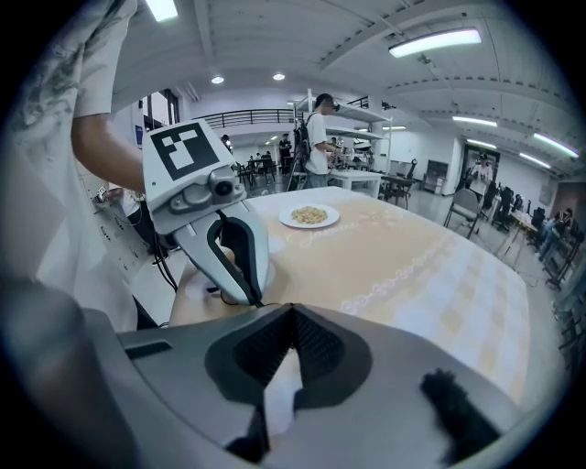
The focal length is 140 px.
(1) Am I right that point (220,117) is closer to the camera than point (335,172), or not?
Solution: No.
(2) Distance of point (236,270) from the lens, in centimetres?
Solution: 12.9 cm.
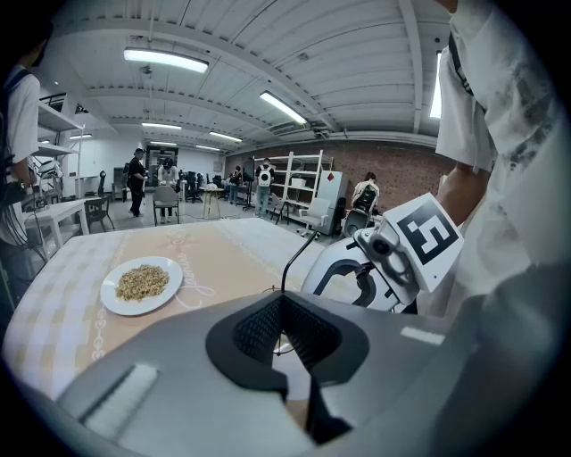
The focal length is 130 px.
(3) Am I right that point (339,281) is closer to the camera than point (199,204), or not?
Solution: Yes.
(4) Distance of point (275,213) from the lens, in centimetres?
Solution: 434.7 cm.
